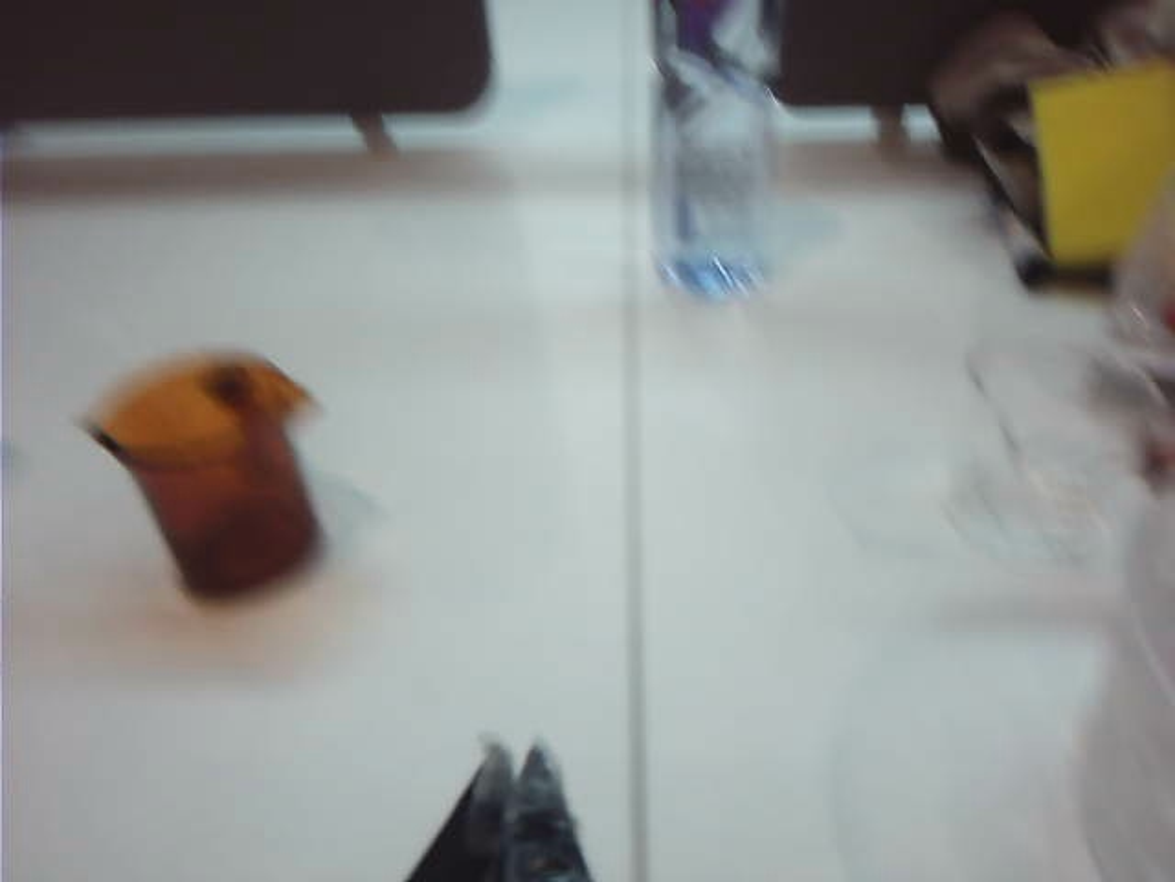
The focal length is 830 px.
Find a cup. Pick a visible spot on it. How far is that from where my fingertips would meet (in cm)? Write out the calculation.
Where the fingertips would meet: pixel (520, 763), depth ≈ 9.6 cm
Cup: pixel (212, 471), depth ≈ 25.6 cm
Forward = object depth - fingertip depth = 25.6 - 9.6 = 16.0 cm
Right of the fingertips ≈ -10.9 cm
Down from the fingertips ≈ -2.7 cm
Distance = sqrt(forward^2 + right^2 + down^2) = sqrt(16.0^2 + (-10.9)^2 + (-2.7)^2) = 19.5 cm
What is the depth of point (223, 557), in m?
0.27
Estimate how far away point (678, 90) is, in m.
0.40
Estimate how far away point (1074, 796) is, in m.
0.22
